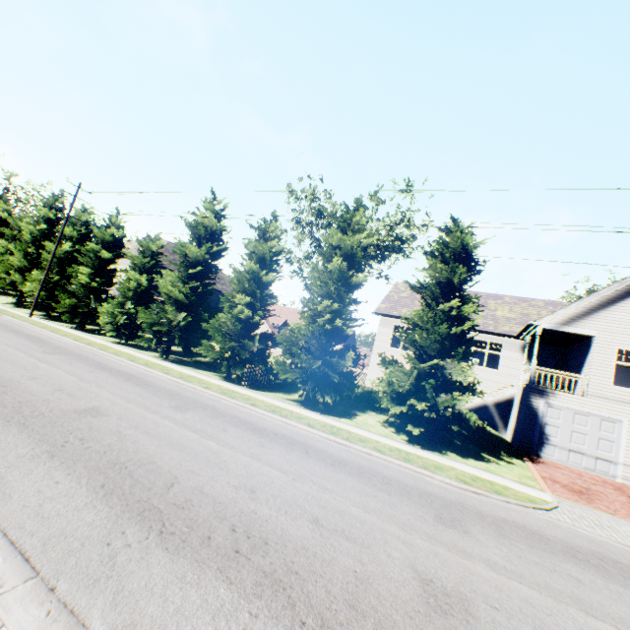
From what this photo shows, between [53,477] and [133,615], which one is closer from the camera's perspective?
[133,615]

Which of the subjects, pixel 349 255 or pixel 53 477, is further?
pixel 349 255

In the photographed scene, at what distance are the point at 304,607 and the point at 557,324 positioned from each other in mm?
19185

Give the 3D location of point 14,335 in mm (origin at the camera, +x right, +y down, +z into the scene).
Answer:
(-14954, 1003, 15664)

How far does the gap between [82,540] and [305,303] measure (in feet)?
42.8

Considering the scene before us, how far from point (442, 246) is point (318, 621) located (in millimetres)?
15341

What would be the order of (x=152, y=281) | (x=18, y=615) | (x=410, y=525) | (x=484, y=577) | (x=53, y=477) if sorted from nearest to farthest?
(x=18, y=615) → (x=53, y=477) → (x=484, y=577) → (x=410, y=525) → (x=152, y=281)

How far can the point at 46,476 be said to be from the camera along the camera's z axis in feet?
14.8

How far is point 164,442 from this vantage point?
6.89 metres

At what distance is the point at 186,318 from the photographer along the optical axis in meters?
20.5

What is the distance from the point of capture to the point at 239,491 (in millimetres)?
5527

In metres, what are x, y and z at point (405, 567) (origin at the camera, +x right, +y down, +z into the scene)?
(1.30, 3.65, 4.56)

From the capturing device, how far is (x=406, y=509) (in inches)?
261

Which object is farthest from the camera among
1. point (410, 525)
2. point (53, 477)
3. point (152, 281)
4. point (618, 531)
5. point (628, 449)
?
point (152, 281)

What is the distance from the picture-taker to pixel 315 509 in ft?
18.3

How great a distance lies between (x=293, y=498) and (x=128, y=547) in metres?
2.91

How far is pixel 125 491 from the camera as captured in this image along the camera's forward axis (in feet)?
15.2

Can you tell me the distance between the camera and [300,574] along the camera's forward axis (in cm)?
385

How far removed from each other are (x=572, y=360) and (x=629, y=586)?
16617 millimetres

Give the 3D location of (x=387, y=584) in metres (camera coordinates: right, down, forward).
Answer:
(0.94, 3.50, 4.10)

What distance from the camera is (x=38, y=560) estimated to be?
3.10 m

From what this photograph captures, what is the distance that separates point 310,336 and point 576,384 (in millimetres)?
15108

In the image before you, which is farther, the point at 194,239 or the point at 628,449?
the point at 194,239
